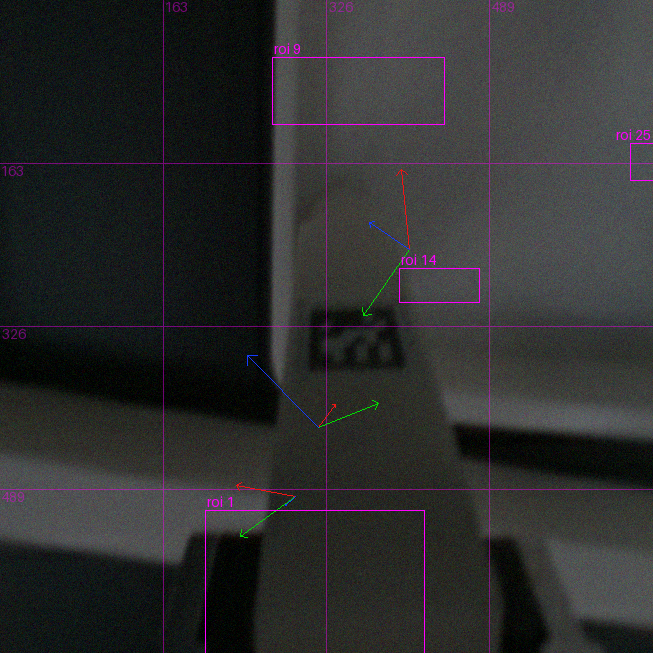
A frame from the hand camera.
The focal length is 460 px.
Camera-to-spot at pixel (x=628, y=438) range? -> Its depth is about 0.201 metres.
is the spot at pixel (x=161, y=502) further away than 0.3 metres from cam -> no
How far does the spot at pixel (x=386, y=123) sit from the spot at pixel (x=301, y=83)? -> Roughly 0.032 metres in a straight line.
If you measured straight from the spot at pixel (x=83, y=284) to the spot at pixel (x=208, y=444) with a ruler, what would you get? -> ~0.062 metres
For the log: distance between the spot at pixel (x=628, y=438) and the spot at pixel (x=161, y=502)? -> 0.195 metres
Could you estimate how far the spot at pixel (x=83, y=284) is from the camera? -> 0.186 metres, roughly.
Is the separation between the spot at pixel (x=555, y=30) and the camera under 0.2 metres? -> yes
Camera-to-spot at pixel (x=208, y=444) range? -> I'd say 0.184 metres.
